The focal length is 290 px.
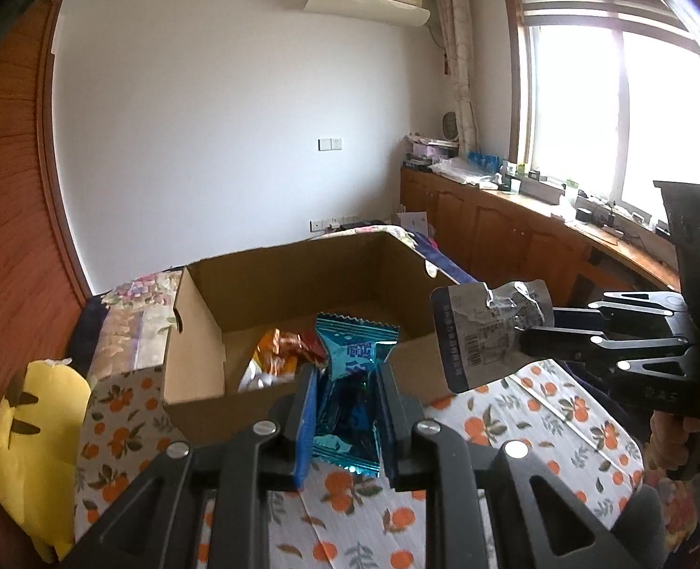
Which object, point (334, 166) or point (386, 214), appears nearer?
point (334, 166)

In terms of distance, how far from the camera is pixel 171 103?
4.180ft

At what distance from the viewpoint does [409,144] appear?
207.3 centimetres

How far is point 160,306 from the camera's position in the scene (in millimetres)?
877

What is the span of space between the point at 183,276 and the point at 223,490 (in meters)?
0.33

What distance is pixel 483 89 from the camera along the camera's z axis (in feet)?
5.14

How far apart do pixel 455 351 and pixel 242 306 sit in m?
0.33

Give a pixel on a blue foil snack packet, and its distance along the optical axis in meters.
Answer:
(351,386), 0.109 meters

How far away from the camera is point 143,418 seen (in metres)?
0.27

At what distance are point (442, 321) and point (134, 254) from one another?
212.7 centimetres

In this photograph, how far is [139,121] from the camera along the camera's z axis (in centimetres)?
122.4

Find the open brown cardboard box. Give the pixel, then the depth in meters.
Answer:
[275, 287], 0.412 meters

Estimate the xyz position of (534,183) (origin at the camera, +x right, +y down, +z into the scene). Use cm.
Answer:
(114.1, -63.9, 146.4)

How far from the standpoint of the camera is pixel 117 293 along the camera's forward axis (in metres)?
0.89

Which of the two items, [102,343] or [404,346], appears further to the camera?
[102,343]

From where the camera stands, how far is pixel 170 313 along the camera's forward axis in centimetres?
85.8

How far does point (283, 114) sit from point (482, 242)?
1494mm

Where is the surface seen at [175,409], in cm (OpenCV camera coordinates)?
(-12.6, 8.8, 16.7)
